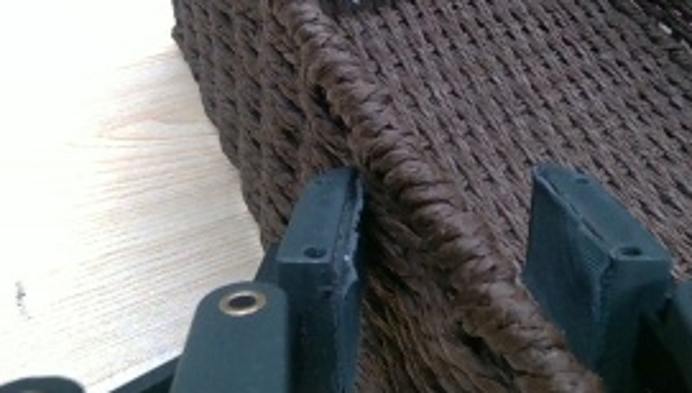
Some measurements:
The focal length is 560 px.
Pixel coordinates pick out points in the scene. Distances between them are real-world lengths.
So how far is the spot at pixel (195,159) from the spot at pixel (402,294)? Answer: 167 millimetres
How much distance separates the camera from the spot at pixel (496,149)? Answer: 236 millimetres
Which is nearest the camera out of the spot at pixel (402,294) and the spot at pixel (269,162)? Answer: the spot at pixel (402,294)
i need the depth for the spot at pixel (565,312) Answer: 84 millimetres
